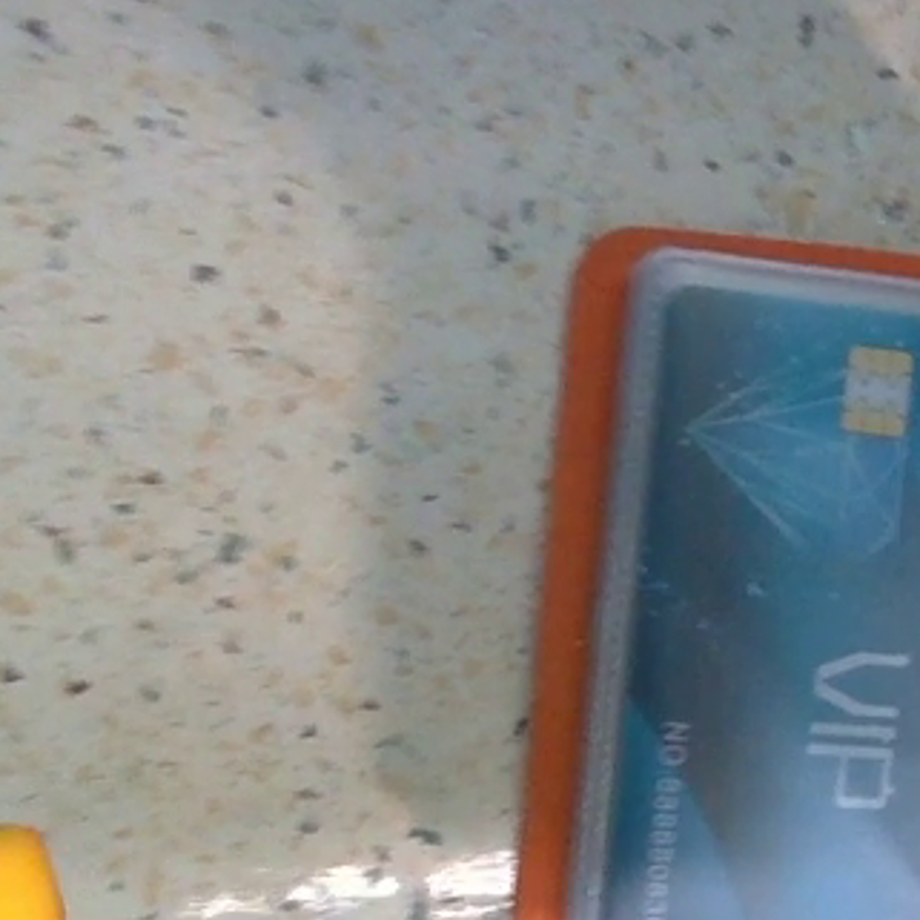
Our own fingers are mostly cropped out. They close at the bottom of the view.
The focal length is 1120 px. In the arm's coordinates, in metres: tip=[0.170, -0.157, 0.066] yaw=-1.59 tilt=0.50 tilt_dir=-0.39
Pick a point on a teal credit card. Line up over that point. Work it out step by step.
Teal credit card: at (835, 457)
Where the gripper would land: (526, 743)
Gap right in the picture: about 0.038 m
Gap up in the picture: about 0.038 m
Picture right, in the arm's axes = (cos(yaw), sin(yaw)) = (cos(-1.59), sin(-1.59)) = (-0.019, -1.000)
Picture up, in the arm's axes = (-sin(yaw), cos(yaw)) = (1.000, -0.019)
Move = gap right * picture right + gap up * picture up = 0.038 * (-0.019, -1.000) + 0.038 * (1.000, -0.019) = (0.037, -0.039) m
New position = tip + move = (0.170, -0.157) + (0.037, -0.039) = (0.207, -0.196) m
Length of the move = sqrt(0.037^2 + (-0.039)^2) = 0.054 m
Lined up already (within 0.02 m)? 0.054 >= 0.02, so no
